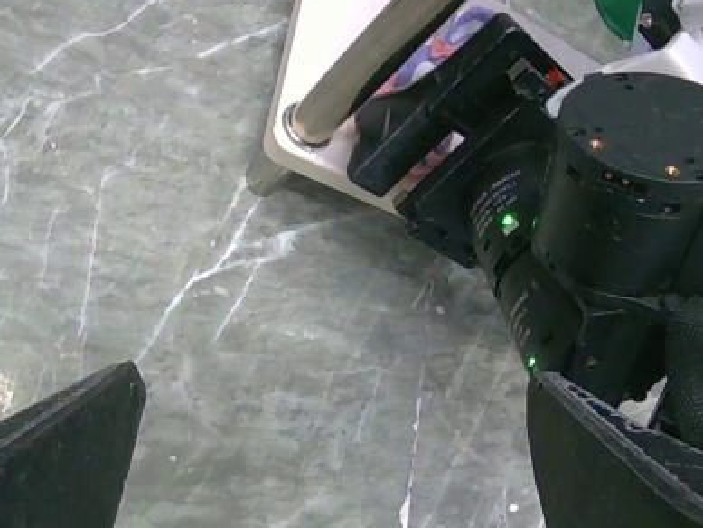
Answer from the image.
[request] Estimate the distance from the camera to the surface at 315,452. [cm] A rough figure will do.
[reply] 41
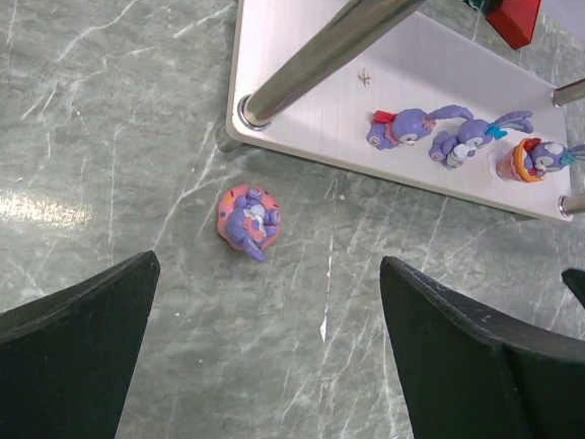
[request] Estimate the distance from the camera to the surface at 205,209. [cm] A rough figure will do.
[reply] 35
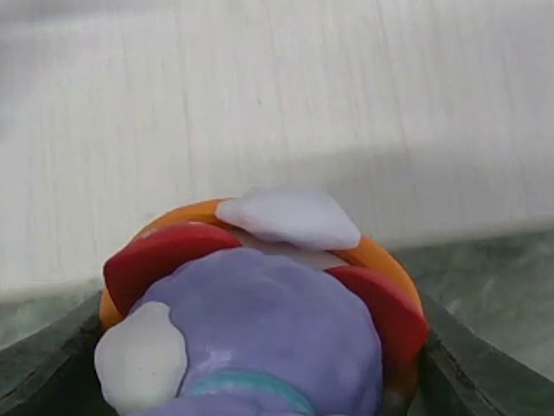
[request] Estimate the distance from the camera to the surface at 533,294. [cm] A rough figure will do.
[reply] 24
